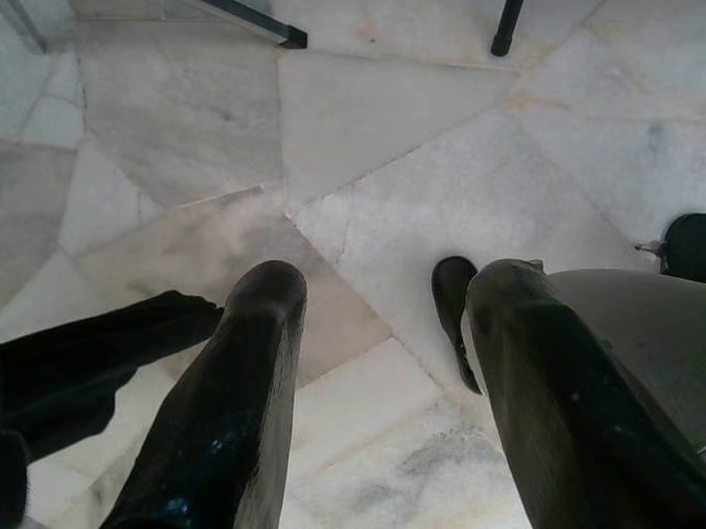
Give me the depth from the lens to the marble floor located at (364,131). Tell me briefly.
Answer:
Looks like 0.586 meters.
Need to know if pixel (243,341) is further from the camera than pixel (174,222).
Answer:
no
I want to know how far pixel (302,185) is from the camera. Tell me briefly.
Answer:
About 0.598 meters from the camera.
